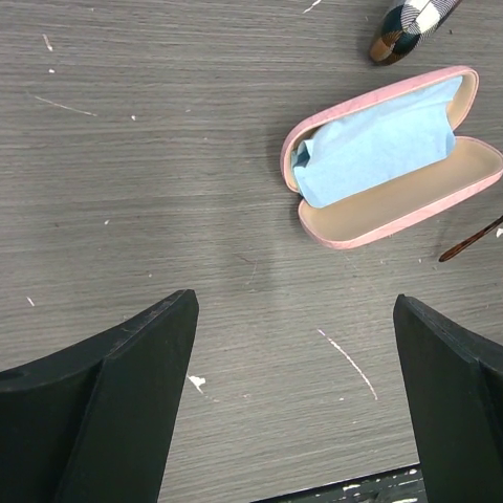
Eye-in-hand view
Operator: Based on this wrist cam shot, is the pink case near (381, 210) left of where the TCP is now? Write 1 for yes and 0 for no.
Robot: 0
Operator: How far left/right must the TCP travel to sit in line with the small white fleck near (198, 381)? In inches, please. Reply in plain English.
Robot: About 2.8 in left.
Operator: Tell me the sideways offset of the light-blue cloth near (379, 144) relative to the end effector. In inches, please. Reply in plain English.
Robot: Approximately 2.4 in right.
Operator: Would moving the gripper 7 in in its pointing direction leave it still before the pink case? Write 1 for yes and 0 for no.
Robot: 0
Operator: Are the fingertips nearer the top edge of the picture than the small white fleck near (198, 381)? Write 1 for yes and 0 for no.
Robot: 1.
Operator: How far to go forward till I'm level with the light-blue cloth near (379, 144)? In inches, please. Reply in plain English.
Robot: 7.0 in more.
